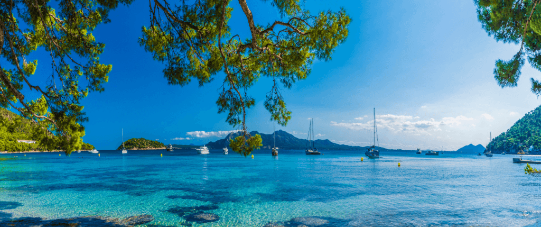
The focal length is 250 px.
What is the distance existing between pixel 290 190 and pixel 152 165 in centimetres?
2831

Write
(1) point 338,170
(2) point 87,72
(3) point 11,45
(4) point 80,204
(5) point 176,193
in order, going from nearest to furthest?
(3) point 11,45 < (2) point 87,72 < (4) point 80,204 < (5) point 176,193 < (1) point 338,170

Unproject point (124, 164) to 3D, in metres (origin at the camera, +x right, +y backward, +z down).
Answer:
(-23.61, -39.75, 8.28)

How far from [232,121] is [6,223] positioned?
30.6ft

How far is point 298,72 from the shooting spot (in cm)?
631

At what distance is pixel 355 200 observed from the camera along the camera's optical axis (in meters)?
13.9

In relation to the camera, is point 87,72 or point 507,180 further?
point 507,180

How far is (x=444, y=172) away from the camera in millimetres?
31281

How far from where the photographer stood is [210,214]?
34.1ft

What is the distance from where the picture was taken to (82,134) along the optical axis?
6.88 metres

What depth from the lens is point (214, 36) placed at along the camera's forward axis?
19.7 feet

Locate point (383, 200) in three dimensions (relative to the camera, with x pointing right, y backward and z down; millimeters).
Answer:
(6432, -14023, 4941)

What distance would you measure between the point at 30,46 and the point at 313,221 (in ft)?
38.5

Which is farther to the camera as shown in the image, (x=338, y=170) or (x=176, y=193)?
(x=338, y=170)

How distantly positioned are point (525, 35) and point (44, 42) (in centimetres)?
1396

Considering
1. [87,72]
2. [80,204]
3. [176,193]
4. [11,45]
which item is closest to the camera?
[11,45]

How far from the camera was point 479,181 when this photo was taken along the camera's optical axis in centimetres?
2289

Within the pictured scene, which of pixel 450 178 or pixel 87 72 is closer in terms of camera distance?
pixel 87 72

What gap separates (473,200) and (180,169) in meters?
29.7

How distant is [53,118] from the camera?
6805 mm

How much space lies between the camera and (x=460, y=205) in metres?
13.1

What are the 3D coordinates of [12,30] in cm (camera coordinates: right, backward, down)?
(-709, -676, -228)

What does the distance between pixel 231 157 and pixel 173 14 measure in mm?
61622
